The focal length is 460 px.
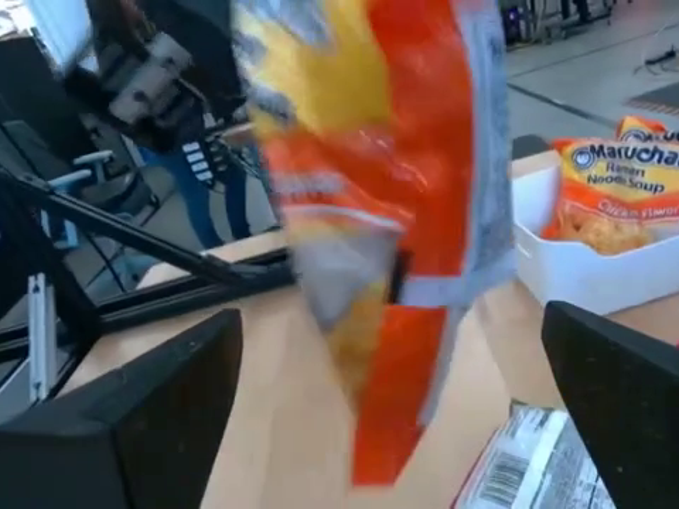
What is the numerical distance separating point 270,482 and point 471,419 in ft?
0.50

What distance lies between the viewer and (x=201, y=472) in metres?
0.09

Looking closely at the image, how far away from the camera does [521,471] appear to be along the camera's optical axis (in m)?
0.24

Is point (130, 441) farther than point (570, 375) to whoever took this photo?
No

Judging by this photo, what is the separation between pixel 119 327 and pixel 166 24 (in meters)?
0.53

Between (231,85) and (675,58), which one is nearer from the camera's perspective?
(231,85)

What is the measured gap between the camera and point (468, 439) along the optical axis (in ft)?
1.02

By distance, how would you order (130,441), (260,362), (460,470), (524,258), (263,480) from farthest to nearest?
1. (260,362)
2. (524,258)
3. (263,480)
4. (460,470)
5. (130,441)

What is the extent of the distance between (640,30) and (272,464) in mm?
4830

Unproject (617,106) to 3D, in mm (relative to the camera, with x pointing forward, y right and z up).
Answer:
(2745, 1698, 902)

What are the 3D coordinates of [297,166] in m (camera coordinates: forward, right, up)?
(0.085, -0.008, 0.016)

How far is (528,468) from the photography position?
9.60 inches

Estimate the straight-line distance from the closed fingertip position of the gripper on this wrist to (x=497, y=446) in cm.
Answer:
19.9

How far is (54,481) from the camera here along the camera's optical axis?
51 millimetres

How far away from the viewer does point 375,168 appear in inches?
3.33

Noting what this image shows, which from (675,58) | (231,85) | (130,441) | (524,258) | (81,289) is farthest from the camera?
(675,58)

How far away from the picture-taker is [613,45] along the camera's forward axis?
380.1 cm

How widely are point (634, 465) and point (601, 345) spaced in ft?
0.07

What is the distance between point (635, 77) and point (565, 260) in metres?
3.63

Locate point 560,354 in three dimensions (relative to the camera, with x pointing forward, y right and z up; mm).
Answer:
(97, 47, -21)

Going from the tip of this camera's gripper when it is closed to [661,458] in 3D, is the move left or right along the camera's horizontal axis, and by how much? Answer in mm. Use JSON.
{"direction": "right", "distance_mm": 37}

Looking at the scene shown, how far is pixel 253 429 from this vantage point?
15.14 inches

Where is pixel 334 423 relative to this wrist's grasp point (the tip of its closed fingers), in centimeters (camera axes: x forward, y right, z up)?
(25.3, -1.6, -11.5)

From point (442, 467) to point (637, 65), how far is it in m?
4.02

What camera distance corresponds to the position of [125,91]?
0.680ft

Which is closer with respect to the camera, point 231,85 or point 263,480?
point 231,85

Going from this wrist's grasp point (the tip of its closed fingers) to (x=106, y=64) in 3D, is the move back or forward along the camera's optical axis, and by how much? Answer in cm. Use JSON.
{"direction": "forward", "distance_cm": 9.4}
